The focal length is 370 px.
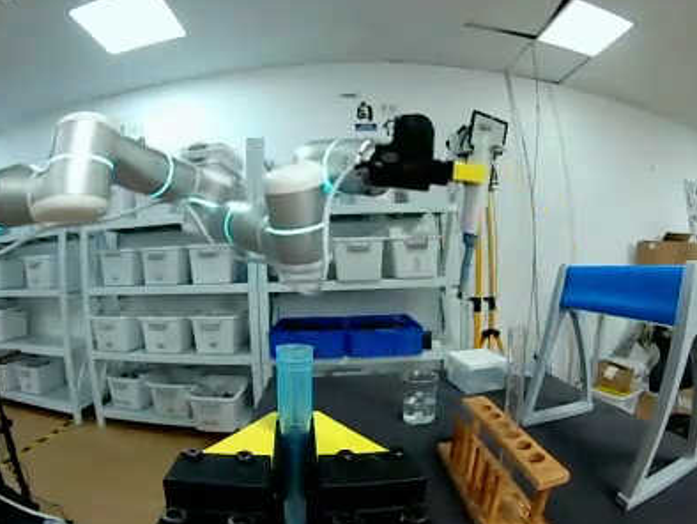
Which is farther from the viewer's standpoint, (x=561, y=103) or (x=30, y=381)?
(x=561, y=103)

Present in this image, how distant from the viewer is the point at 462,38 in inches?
89.64

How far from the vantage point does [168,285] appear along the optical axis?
2032mm

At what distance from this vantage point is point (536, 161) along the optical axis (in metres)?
2.731

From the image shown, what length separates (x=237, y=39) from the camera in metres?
2.189

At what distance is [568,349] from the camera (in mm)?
2722

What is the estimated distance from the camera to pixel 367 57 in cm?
257.9

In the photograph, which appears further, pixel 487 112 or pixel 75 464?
pixel 487 112

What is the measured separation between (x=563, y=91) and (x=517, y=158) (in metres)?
1.007

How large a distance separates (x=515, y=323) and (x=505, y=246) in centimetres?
58.3

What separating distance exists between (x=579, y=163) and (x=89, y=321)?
13.130 ft

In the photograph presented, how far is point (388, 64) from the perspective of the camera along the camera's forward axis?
2.663 metres

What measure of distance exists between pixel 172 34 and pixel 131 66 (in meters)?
0.596

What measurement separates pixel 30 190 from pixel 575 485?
904mm

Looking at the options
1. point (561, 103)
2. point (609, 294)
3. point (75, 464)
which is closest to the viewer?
point (609, 294)

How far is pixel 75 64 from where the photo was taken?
1954 millimetres

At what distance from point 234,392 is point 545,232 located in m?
2.585

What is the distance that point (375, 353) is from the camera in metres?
1.999

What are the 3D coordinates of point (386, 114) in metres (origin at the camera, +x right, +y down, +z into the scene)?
(0.307, -1.104, 2.646)

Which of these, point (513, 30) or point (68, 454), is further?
point (513, 30)

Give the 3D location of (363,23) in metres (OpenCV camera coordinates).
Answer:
(0.153, -1.595, 2.146)

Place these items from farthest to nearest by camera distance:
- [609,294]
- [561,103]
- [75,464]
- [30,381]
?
[561,103], [30,381], [75,464], [609,294]

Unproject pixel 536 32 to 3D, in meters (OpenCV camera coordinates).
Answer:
(1.418, -1.645, 2.075)
